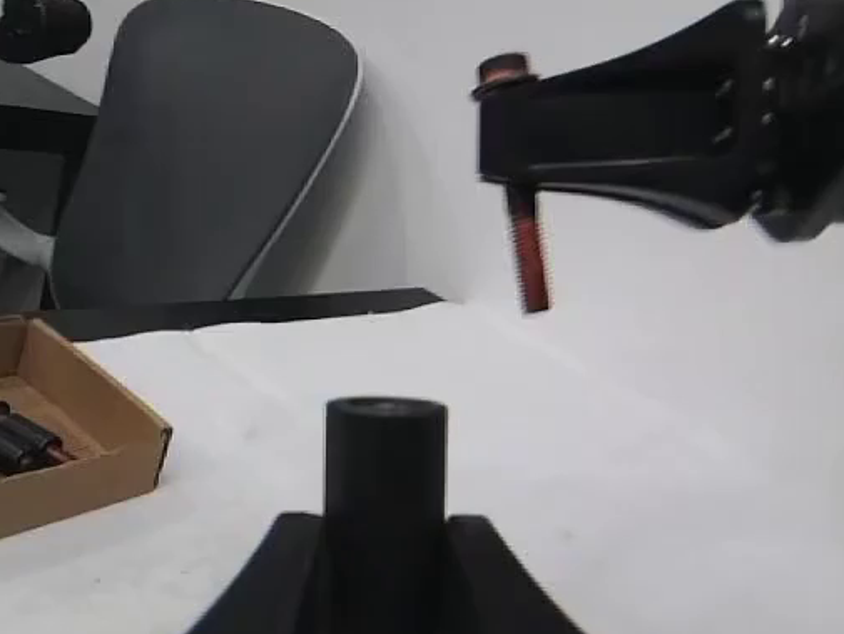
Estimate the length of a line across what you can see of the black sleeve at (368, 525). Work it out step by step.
True size ≈ 1.6 cm
Edge pixels: (324, 525), (443, 527)
Size in the image = √((443 - 324)² + (527 - 525)²) = 119 px
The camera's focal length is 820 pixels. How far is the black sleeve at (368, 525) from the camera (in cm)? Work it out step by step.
Distance = focal length · true size / size in the image = 820 · 1.6 / 119 = 11.0 cm
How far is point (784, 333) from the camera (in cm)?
76.0
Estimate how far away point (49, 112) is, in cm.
133.5
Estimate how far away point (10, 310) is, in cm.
179.5
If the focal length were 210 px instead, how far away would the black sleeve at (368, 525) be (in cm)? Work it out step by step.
Distance = focal length · true size / size in the image = 210 · 1.6 / 119 = 2.8 cm
